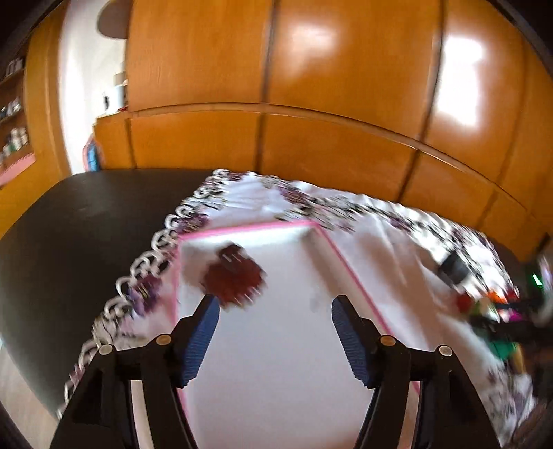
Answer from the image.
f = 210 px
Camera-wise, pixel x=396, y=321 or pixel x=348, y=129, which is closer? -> pixel x=396, y=321
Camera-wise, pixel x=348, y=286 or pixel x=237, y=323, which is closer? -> pixel x=237, y=323
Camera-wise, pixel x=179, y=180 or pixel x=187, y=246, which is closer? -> pixel x=187, y=246
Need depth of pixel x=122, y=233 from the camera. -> about 28.0 cm
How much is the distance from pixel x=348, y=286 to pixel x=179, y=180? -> about 40.1 cm
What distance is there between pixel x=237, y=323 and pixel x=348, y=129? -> about 43.1 cm
